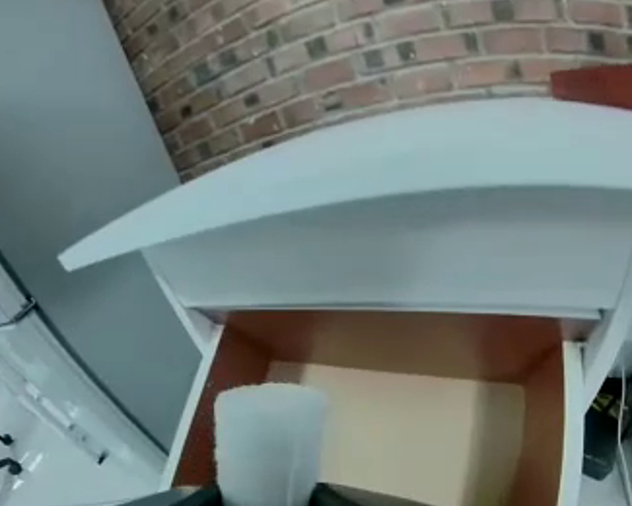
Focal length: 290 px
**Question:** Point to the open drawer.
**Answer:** 444,423

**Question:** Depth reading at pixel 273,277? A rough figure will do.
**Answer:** I'd estimate 8 inches.

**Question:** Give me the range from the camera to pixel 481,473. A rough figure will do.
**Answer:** Depth: 8 inches.

